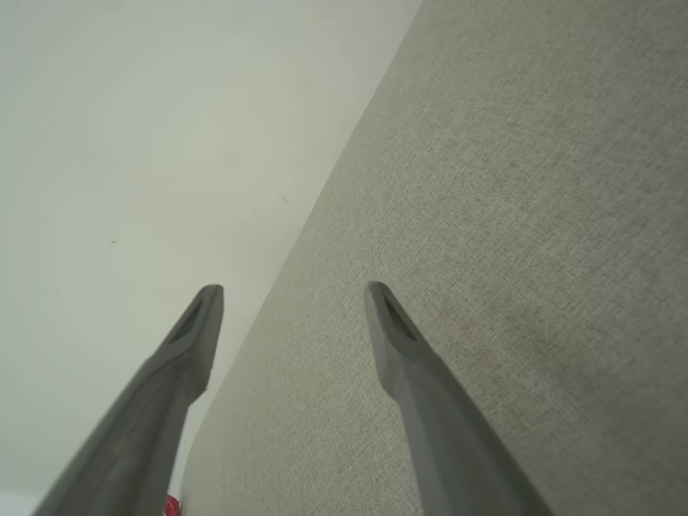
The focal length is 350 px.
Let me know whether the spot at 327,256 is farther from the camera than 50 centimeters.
No.

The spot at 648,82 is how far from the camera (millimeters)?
140

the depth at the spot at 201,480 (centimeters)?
43.2

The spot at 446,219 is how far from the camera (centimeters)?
20.4

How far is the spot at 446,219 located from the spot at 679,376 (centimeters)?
12.1

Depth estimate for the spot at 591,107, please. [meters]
0.156

